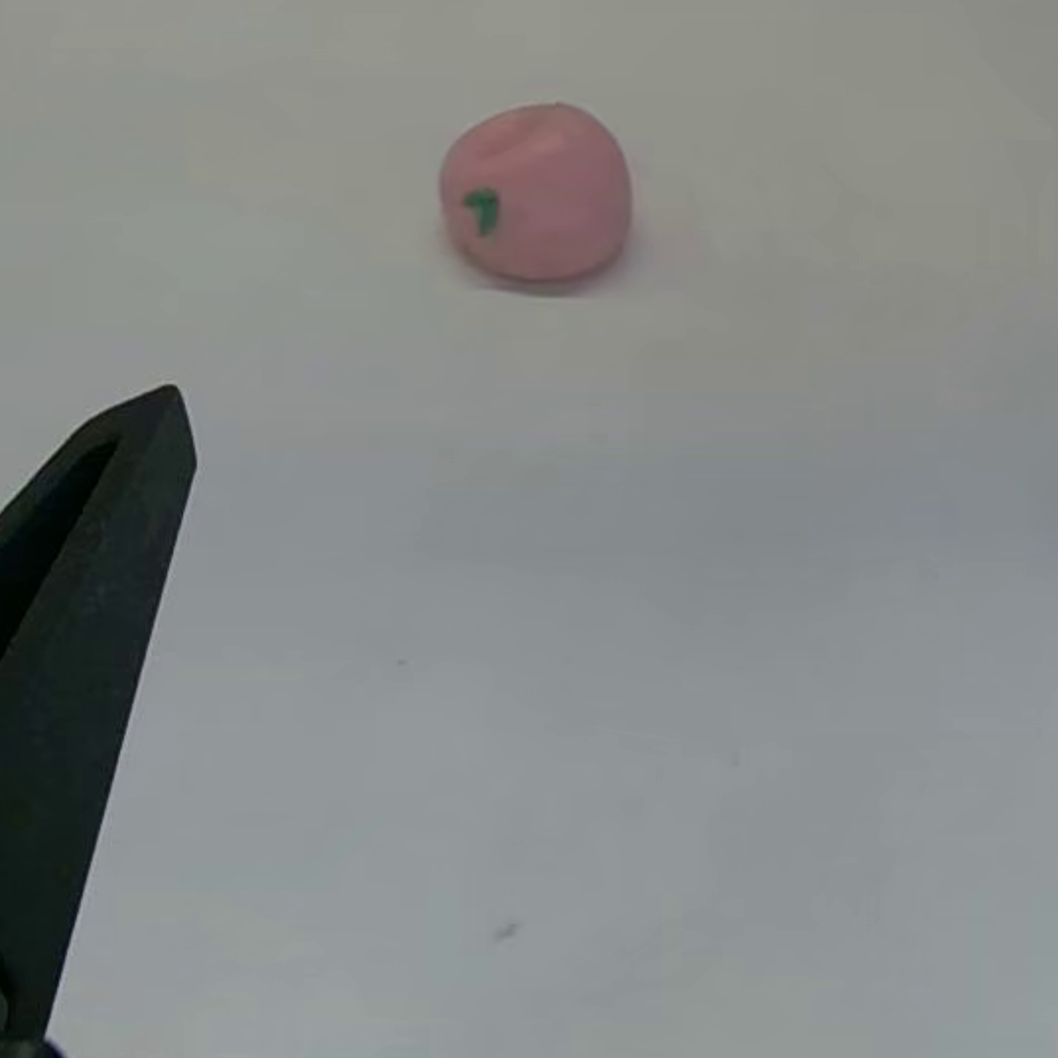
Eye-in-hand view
<question>Is the breadth of the peach smaller than 3 centimeters? Answer yes or no.</question>
<answer>no</answer>
